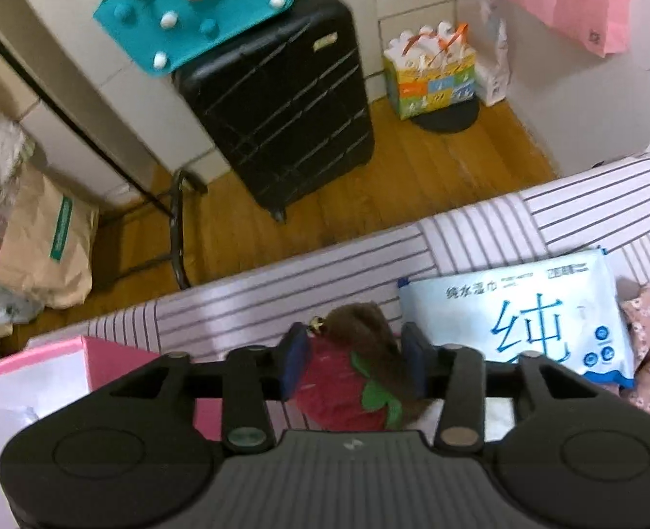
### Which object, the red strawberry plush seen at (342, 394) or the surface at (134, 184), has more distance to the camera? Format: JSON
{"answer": "surface at (134, 184)"}

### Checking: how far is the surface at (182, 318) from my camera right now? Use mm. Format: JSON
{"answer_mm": 223}

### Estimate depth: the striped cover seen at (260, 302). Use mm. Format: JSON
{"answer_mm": 217}

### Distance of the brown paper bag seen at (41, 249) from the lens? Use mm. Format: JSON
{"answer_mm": 722}

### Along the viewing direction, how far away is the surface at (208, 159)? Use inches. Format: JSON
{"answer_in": 39.5}

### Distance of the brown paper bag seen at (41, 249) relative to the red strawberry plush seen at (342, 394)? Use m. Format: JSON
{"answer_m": 0.947}

